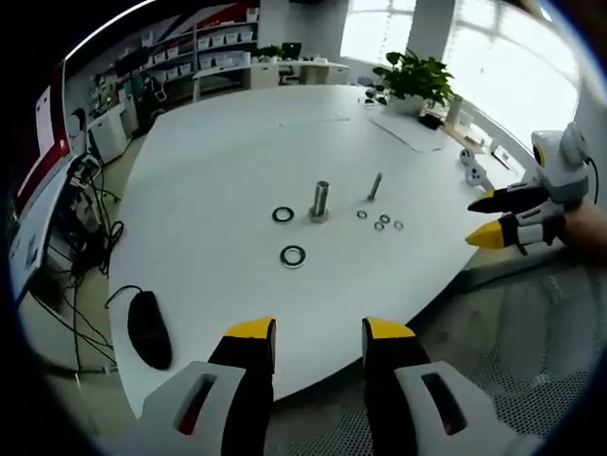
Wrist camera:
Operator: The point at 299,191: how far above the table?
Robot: 0.0 centimeters.
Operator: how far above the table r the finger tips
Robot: 11.9 centimeters.
